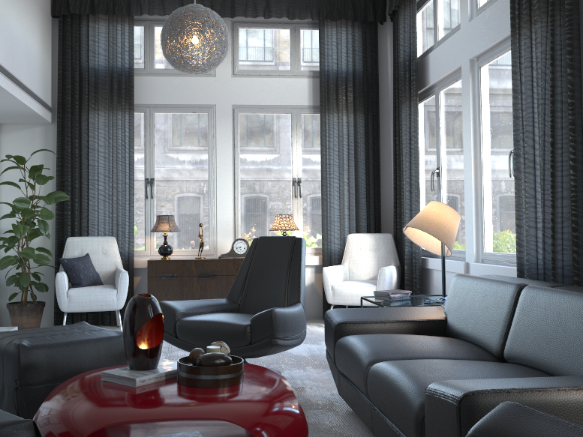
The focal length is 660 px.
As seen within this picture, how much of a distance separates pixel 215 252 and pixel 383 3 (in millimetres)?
2929

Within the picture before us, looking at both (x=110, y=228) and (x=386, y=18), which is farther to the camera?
(x=386, y=18)

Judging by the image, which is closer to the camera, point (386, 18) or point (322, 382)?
point (322, 382)

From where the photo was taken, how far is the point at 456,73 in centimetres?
522

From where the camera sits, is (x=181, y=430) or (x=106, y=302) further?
(x=106, y=302)

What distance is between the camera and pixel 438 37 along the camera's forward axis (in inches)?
220

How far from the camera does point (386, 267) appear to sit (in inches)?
227

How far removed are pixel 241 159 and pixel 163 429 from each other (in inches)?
155

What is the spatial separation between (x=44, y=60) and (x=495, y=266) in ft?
13.8

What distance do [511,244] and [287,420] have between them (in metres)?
2.68

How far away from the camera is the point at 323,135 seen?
6392 mm

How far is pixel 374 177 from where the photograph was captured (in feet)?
21.4

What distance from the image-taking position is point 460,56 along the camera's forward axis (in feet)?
16.5

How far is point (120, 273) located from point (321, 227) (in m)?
2.04

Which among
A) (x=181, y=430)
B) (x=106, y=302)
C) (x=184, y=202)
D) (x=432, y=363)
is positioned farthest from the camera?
(x=184, y=202)

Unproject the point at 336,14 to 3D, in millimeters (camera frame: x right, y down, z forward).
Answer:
(437, -1984, 6445)

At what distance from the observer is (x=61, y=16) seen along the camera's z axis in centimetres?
610

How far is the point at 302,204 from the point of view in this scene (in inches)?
257

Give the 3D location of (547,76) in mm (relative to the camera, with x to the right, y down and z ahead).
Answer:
(1370, -765, 3603)

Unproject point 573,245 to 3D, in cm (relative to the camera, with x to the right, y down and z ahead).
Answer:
(143, 14, 343)

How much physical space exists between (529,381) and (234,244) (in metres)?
4.27

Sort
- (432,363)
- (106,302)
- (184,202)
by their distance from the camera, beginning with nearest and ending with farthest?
1. (432,363)
2. (106,302)
3. (184,202)

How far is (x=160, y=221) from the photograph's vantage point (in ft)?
19.3
